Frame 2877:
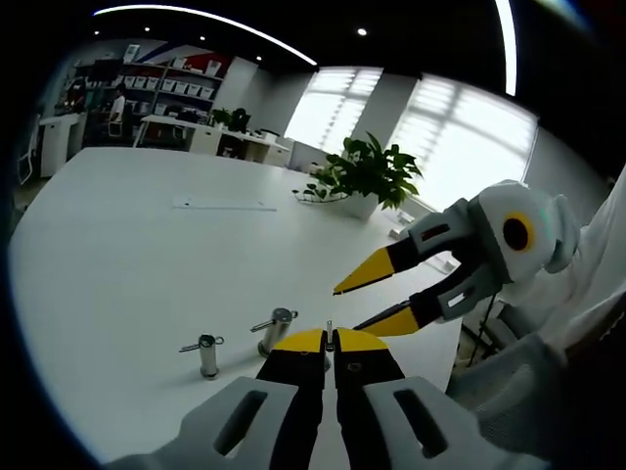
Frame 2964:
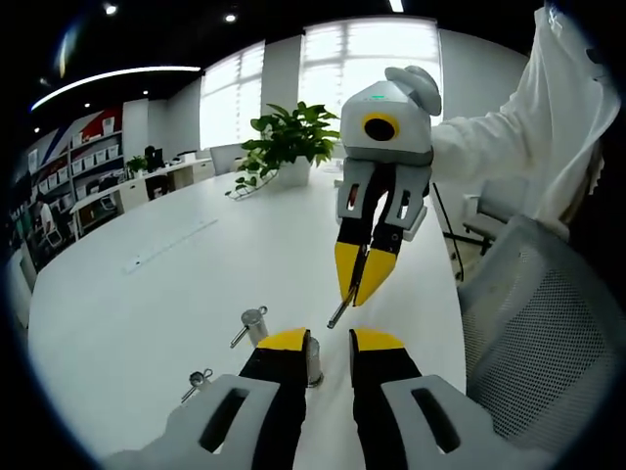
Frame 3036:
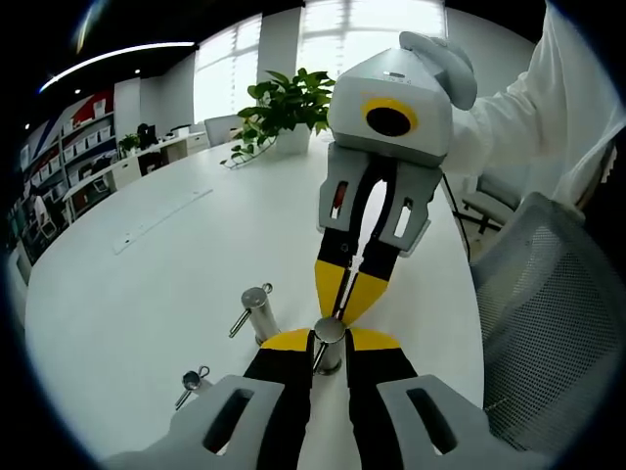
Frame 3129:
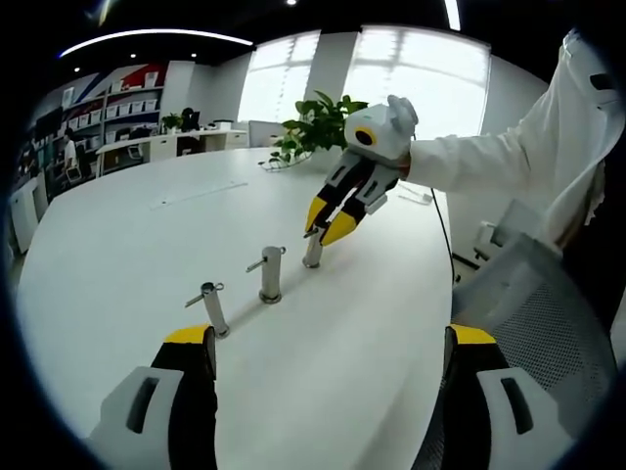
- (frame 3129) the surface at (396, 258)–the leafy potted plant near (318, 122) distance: 658 mm.
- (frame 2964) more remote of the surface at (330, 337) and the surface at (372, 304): The surface at (372, 304).
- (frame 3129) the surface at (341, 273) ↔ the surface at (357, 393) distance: 175 mm.
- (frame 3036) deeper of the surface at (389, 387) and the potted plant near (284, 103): The potted plant near (284, 103).
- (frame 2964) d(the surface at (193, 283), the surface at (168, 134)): 5647 mm.
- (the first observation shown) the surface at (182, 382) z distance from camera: 119 mm.
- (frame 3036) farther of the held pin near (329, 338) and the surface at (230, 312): The surface at (230, 312).
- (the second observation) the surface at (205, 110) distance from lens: 2942 mm.
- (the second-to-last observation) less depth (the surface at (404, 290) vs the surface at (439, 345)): The surface at (439, 345).
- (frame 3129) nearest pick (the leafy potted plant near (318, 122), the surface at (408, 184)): The leafy potted plant near (318, 122).
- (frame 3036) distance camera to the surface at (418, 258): 281 mm.
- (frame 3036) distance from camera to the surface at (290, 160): 686 mm.
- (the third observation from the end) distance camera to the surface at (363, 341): 94 mm.
